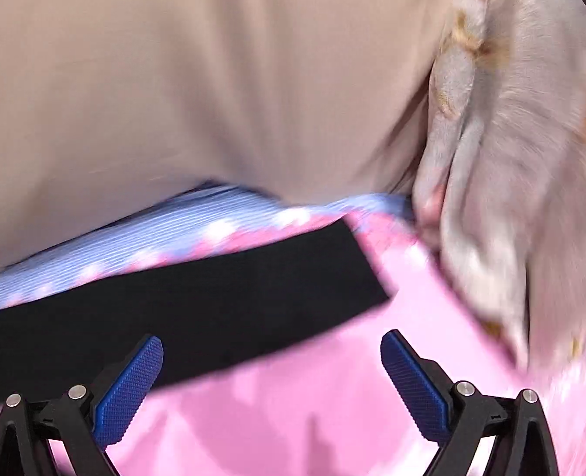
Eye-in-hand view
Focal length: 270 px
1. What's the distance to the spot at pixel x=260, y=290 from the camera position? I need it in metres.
0.25 m
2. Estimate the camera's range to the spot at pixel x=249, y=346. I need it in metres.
0.21 m
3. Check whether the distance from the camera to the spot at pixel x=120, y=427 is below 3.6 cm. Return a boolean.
False
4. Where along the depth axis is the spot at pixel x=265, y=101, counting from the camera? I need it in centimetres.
24 cm
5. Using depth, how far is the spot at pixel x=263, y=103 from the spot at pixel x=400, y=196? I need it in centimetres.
23 cm
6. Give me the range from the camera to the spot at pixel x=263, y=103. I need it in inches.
9 in
